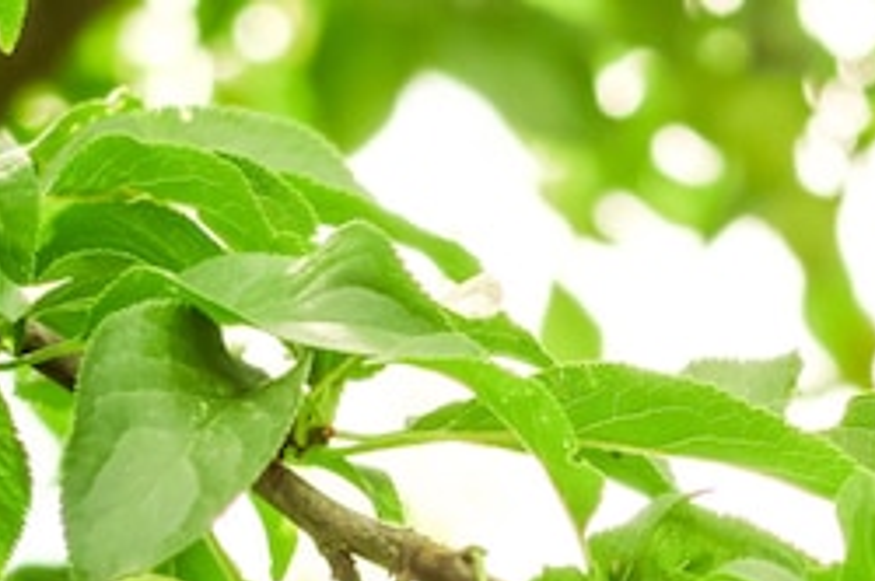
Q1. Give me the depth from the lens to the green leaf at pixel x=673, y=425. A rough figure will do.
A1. 0.55 m

